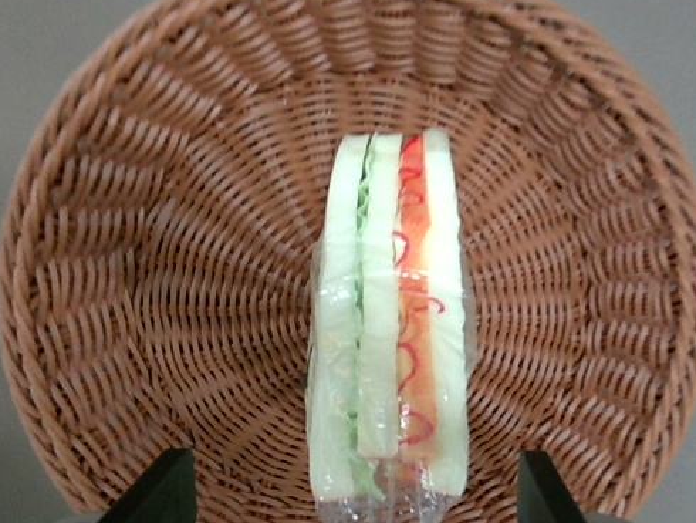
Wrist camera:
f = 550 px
end effector tip to the basket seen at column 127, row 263 distance: 0.162 meters
end effector tip to the sandwich distance: 0.035 meters
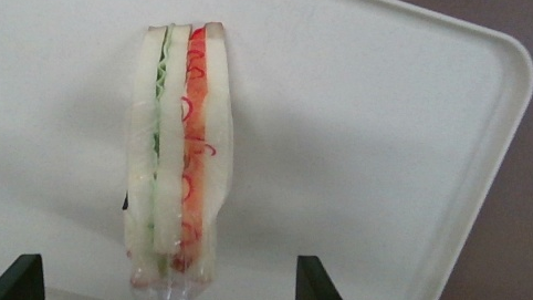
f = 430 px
end effector tip to the sandwich distance: 0.056 meters
end effector tip to the tray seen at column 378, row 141 distance: 0.178 meters
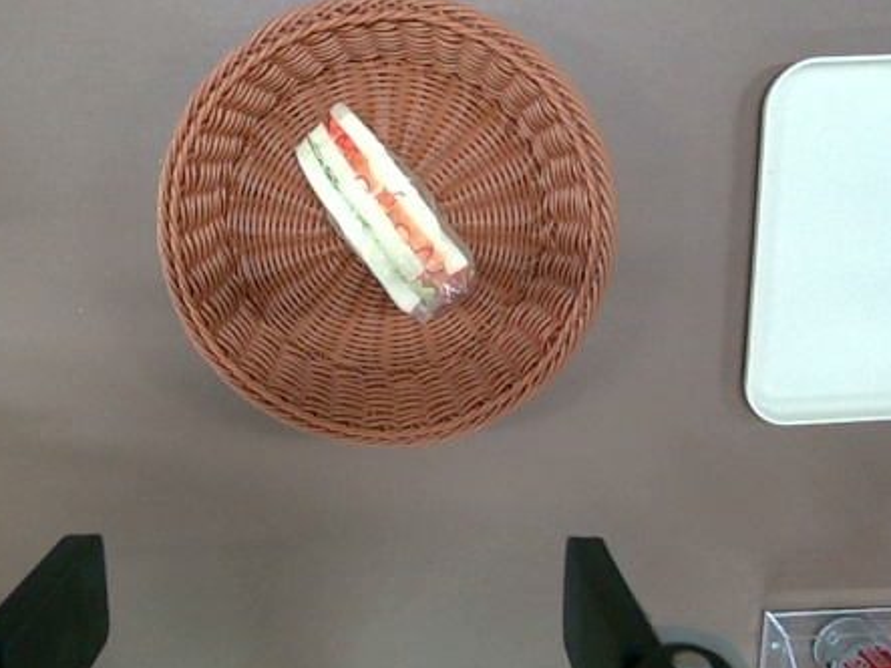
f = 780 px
end effector tip to the basket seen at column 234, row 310 distance: 0.392 meters
end effector tip to the sandwich distance: 0.308 meters
